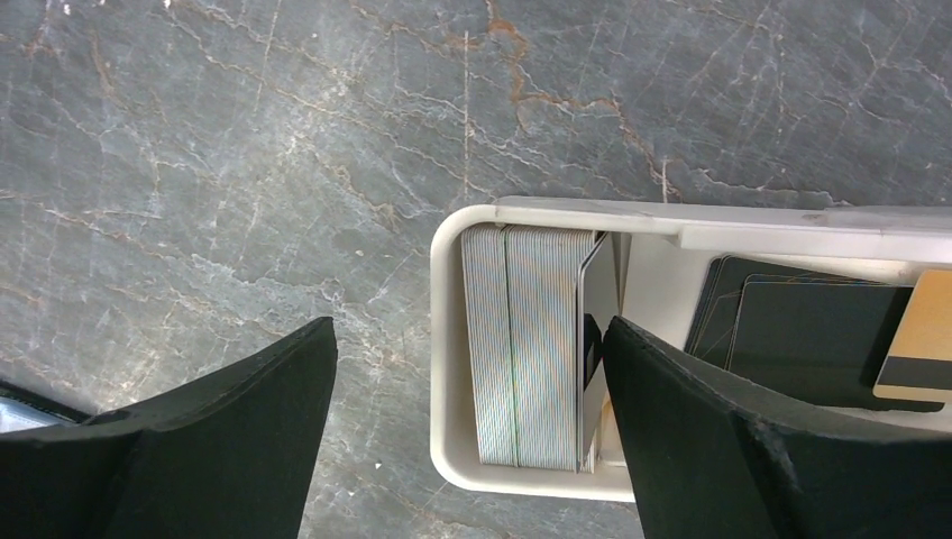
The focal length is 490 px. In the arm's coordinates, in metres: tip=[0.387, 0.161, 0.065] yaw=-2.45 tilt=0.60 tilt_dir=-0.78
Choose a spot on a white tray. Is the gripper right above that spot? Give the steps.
White tray: at (880, 244)
Going straight down, the gripper lands at: (468, 324)
Offset right in the image ≈ 0.113 m
Offset up in the image ≈ 0.028 m
Image right, in the arm's axes = (cos(yaw), sin(yaw)) = (cos(-2.45), sin(-2.45)) = (-0.770, -0.638)
Image up, in the arm's axes = (-sin(yaw), cos(yaw)) = (0.638, -0.770)
Move = offset right × image right + offset up × image up = 0.113 × (-0.770, -0.638) + 0.028 × (0.638, -0.770) = (-0.069, -0.094) m
Target = tip + move = (0.387, 0.161) + (-0.069, -0.094) = (0.318, 0.067) m
Length of the move = √((-0.069)² + (-0.094)²) = 0.117 m
Lined up (within 0.02 m)? 0.117 ≥ 0.02, so no
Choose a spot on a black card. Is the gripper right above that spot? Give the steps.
Black card: at (814, 330)
Going straight down, the gripper lands at: (468, 324)
Offset right in the image ≈ 0.135 m
Offset up in the image ≈ -0.020 m
Image right, in the arm's axes = (cos(yaw), sin(yaw)) = (cos(-2.45), sin(-2.45)) = (-0.770, -0.638)
Image up, in the arm's axes = (-sin(yaw), cos(yaw)) = (0.638, -0.770)
Move = offset right × image right + offset up × image up = 0.135 × (-0.770, -0.638) + (-0.020) × (0.638, -0.770) = (-0.117, -0.071) m
Target = tip + move = (0.387, 0.161) + (-0.117, -0.071) = (0.270, 0.090) m
Length of the move = √((-0.117)² + (-0.071)²) = 0.137 m
Lined up (within 0.02 m)? 0.137 ≥ 0.02, so no
